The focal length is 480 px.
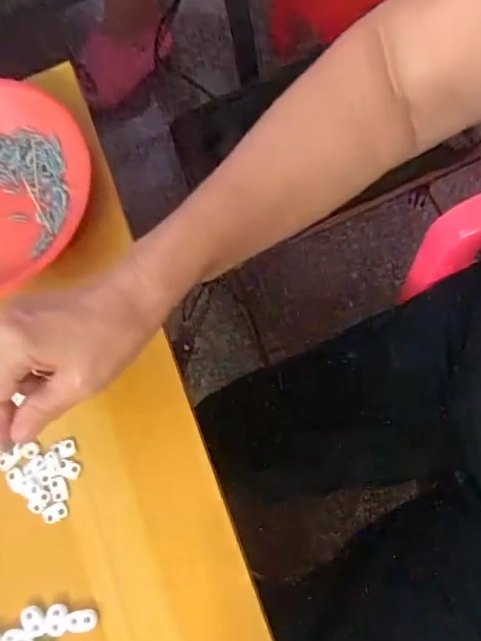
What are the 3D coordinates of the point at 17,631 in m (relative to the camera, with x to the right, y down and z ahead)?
(-0.164, 0.229, 0.314)

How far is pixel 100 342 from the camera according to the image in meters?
0.301

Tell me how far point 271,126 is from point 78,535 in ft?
1.033

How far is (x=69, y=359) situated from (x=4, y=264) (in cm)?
18.7

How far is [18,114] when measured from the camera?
1.606 ft

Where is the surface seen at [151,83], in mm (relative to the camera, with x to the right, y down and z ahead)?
(-107, -267, 733)

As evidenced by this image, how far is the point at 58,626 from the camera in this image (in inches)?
12.26

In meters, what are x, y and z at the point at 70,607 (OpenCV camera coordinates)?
(-0.126, 0.212, 0.317)

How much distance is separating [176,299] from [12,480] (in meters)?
0.198

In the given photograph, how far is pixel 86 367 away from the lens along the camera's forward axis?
300mm

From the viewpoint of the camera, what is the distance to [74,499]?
0.357 m

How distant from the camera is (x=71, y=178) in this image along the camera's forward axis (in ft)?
1.528

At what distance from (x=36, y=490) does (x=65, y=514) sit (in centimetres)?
3.0

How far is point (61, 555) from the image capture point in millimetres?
336

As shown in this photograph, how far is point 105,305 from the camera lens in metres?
0.305

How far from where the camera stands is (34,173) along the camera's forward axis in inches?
18.69
